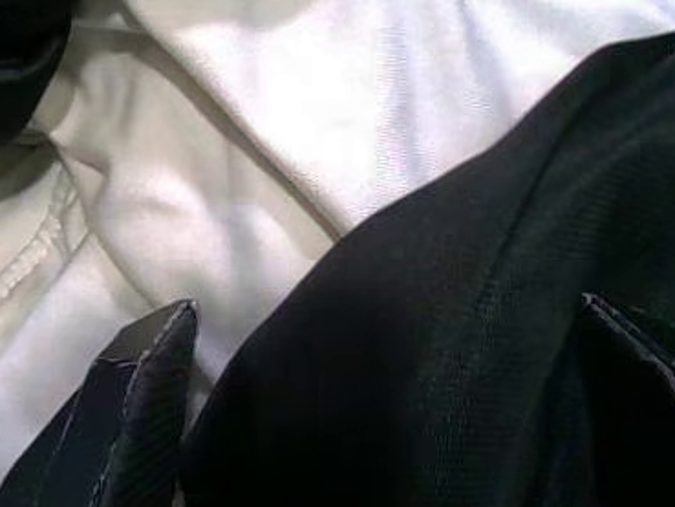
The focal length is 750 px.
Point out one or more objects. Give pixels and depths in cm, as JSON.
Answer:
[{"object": "white garment", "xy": [308, 103], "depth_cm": 12.1}]

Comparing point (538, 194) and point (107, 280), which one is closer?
point (538, 194)

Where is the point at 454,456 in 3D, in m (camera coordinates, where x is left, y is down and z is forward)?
(-0.014, 0.025, 0.093)

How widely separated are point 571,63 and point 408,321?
63mm

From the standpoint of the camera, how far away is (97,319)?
121 mm

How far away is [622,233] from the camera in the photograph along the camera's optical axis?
10.7 cm

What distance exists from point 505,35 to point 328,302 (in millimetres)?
62

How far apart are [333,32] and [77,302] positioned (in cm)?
6.3

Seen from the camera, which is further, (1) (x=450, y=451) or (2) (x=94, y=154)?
(2) (x=94, y=154)

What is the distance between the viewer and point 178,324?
4.13 inches

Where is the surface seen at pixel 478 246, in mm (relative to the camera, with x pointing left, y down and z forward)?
(-19, -1, 100)

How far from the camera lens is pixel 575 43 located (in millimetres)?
130

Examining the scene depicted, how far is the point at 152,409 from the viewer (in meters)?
0.089

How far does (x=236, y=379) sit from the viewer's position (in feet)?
0.339

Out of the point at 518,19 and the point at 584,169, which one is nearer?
the point at 584,169

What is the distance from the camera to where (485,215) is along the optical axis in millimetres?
103

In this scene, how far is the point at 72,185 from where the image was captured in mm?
143
